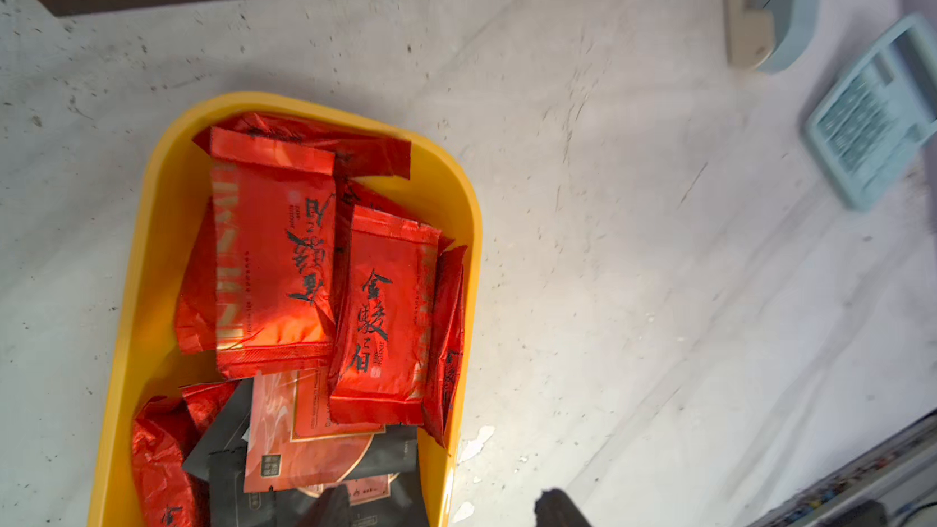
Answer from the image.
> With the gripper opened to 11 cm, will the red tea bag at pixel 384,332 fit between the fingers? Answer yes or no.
yes
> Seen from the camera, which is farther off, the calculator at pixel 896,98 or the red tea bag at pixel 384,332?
The calculator, I'd say.
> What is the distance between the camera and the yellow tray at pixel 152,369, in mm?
I'd estimate 182 mm.
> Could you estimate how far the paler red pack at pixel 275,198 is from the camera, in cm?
That's 17.8 cm.
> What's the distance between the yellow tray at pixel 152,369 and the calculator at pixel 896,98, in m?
Close to 0.671 m.
